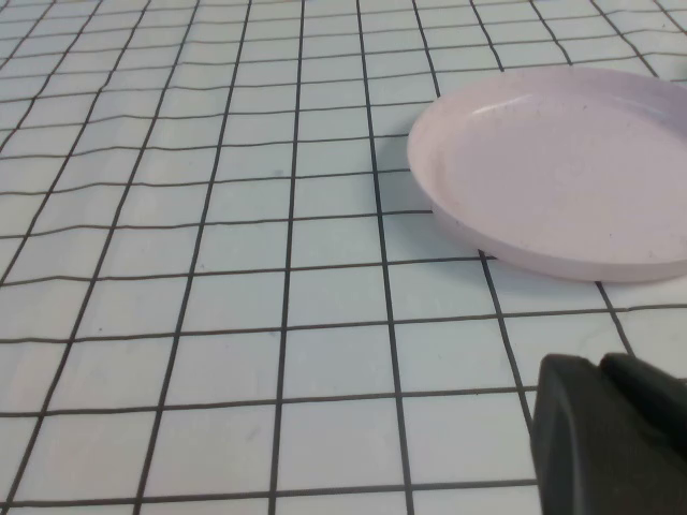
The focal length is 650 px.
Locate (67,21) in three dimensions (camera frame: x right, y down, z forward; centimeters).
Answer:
(-24.0, -21.6, 57.8)

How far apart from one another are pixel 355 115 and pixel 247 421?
0.24 metres

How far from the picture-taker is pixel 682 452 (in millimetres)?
82

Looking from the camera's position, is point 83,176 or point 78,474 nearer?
point 78,474

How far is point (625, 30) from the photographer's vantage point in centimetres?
47.9

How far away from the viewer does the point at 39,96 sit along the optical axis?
47.3 cm

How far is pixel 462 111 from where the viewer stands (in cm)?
38.9

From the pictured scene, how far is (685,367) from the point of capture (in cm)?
25.4

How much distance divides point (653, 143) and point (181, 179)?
266mm

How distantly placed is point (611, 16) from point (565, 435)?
0.49 m

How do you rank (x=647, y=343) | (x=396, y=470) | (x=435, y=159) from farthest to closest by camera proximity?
(x=435, y=159), (x=647, y=343), (x=396, y=470)

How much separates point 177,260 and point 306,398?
11.2 cm

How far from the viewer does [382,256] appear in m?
0.32

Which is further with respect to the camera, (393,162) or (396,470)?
(393,162)

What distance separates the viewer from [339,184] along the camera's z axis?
364mm

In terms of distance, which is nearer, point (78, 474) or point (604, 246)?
point (78, 474)

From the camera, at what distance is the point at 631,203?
32.6 centimetres

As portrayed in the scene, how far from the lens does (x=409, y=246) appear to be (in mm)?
319

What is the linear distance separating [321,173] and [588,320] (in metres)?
0.17

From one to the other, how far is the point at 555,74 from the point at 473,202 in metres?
0.12

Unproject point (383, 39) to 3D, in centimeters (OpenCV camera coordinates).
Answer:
(3.4, -17.6, 50.3)

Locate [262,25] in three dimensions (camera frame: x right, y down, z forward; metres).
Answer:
(-0.064, -0.200, 0.540)

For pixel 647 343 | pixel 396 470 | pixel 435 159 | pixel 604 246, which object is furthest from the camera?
pixel 435 159
